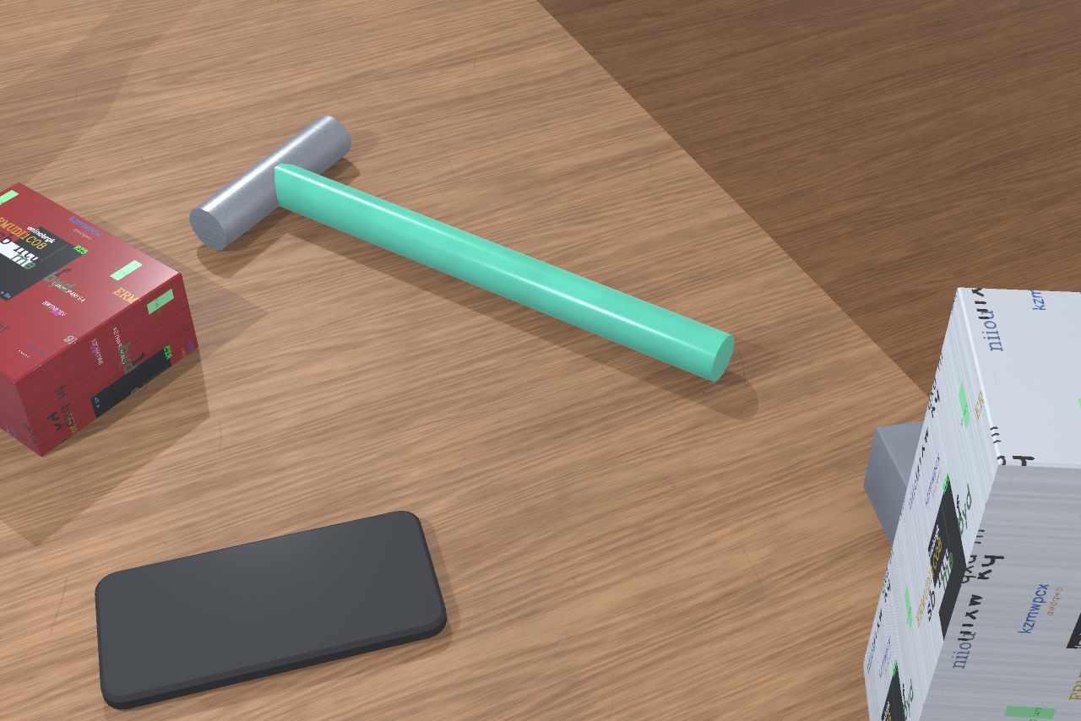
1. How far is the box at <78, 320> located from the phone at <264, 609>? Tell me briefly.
About 0.176 m apart.
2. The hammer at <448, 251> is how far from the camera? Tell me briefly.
0.734 m or so.
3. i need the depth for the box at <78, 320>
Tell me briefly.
Looks like 0.652 m.
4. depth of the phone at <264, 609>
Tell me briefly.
Somewhere near 0.578 m.
